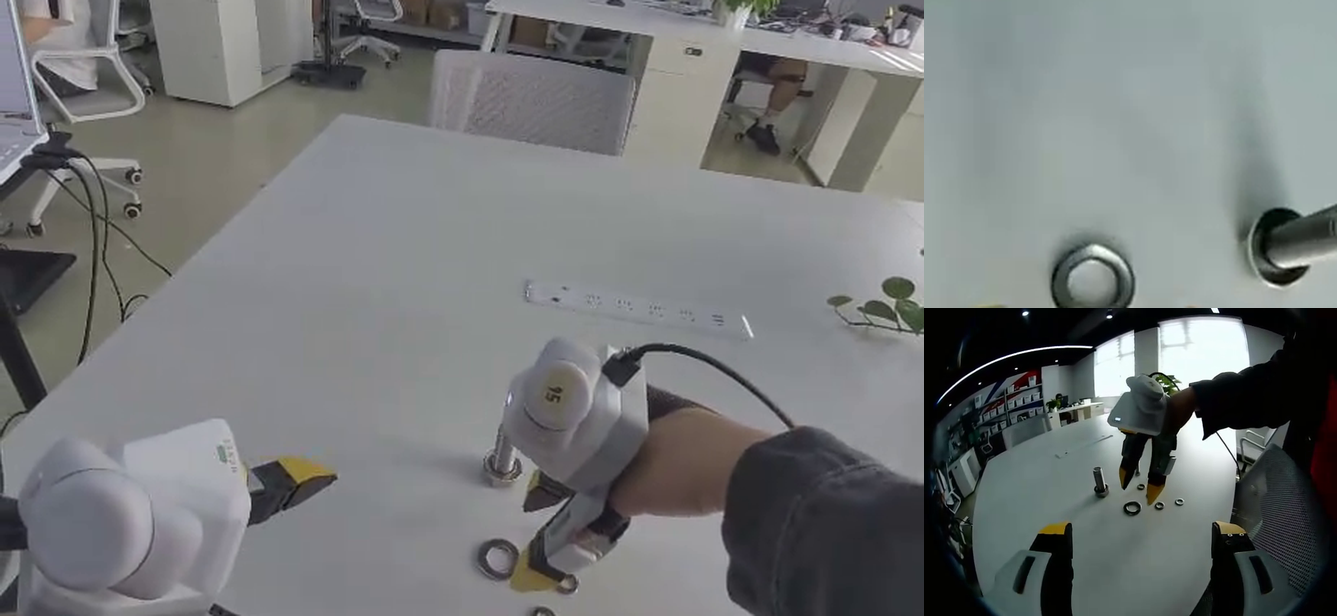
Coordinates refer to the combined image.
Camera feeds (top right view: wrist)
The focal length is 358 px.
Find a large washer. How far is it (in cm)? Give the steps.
Location: (1095, 281)
Edges: (1051, 283), (1133, 283)
Span in the image = 1133 − 1051 = 82 px
Real span ≈ 3.6 cm
Depth = focal length × real span ÷ span in the image = 358 × 3.6 ÷ 82 = 15.7 cm
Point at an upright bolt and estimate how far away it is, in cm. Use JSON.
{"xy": [1315, 238], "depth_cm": 10.1}
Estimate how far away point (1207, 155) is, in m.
0.169
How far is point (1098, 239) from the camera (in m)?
0.156
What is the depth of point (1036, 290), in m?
0.148
